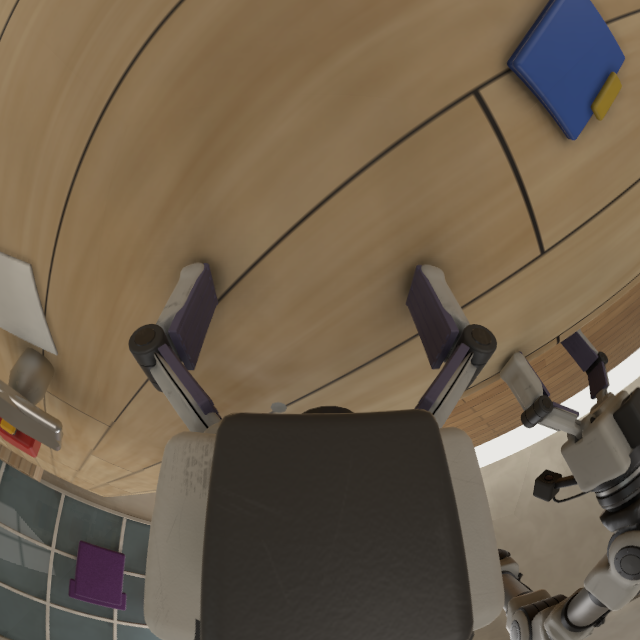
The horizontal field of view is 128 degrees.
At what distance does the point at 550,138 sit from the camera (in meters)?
0.08

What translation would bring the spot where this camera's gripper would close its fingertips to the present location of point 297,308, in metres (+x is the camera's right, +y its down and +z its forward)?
(-0.009, 0.012, 0.015)

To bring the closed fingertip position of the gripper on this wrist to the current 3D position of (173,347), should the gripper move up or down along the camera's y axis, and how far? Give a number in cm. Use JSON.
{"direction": "down", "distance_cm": 2.9}

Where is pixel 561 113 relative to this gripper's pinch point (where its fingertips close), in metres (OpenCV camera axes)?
(0.105, -0.069, -0.068)

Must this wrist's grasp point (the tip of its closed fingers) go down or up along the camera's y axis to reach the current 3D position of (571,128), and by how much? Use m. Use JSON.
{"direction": "up", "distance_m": 0.066}

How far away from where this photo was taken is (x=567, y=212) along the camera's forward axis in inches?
4.19

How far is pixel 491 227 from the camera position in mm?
117

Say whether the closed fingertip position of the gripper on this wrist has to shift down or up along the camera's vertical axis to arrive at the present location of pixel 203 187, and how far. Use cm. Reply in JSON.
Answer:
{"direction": "up", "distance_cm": 3.6}

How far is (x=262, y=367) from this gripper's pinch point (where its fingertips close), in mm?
79

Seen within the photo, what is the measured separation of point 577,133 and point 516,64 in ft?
0.15

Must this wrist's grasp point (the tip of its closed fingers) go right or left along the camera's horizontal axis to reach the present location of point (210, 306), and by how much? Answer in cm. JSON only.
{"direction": "left", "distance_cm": 4.9}

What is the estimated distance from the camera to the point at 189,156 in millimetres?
92

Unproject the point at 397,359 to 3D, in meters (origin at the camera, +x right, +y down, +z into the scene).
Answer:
(0.052, 0.026, 0.185)

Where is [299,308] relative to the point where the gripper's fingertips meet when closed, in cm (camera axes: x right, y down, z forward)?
(-0.8, 1.2, 1.6)

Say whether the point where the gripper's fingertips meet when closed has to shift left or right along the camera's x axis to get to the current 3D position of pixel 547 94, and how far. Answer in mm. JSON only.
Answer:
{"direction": "right", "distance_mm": 94}

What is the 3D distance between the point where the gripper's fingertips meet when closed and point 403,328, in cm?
6.4

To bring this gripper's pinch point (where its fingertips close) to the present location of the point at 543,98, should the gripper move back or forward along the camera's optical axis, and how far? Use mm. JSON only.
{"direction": "back", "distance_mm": 70}

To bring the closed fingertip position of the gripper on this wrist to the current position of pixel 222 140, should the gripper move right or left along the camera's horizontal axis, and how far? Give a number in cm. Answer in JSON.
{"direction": "left", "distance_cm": 3.4}
